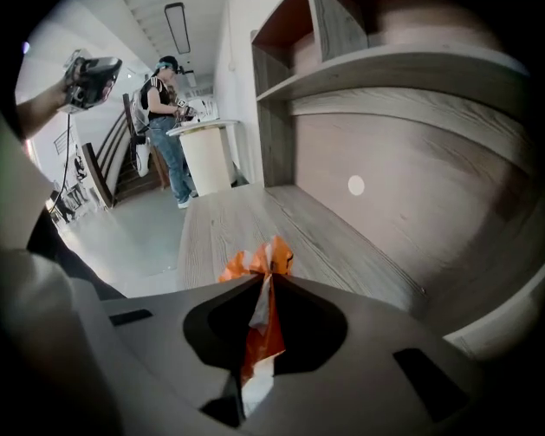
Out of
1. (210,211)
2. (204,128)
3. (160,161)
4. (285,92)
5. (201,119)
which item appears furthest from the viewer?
(160,161)

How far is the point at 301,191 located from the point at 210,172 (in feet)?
2.31

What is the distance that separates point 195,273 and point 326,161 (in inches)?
17.67

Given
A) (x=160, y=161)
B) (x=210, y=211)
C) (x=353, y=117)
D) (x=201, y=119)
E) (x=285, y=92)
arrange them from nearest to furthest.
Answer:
(x=353, y=117), (x=285, y=92), (x=210, y=211), (x=201, y=119), (x=160, y=161)

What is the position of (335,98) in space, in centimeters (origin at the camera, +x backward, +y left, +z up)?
(-22.9, -15.5, 29.0)

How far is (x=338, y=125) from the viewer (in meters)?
0.27

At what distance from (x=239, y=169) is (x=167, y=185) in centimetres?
145.6

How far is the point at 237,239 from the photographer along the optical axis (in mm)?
323

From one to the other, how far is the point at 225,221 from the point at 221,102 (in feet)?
10.23

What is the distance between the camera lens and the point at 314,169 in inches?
16.25

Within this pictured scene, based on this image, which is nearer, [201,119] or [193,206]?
[193,206]

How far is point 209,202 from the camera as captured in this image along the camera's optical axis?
481 mm

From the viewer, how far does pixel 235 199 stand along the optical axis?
1.590ft

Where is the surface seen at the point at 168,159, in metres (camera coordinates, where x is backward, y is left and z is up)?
(-1.002, 1.017, 0.569)

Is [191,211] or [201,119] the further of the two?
[201,119]

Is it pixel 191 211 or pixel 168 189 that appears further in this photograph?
pixel 168 189

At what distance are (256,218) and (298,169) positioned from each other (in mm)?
277

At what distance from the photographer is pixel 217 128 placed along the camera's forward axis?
76.7 cm

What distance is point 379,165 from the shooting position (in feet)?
0.70

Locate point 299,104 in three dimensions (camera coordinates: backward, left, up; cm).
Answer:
(-33.9, -8.9, 37.1)

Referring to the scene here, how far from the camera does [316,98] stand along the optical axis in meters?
0.27

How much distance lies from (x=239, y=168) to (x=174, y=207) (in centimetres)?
109.9

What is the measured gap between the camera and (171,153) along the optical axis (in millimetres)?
985
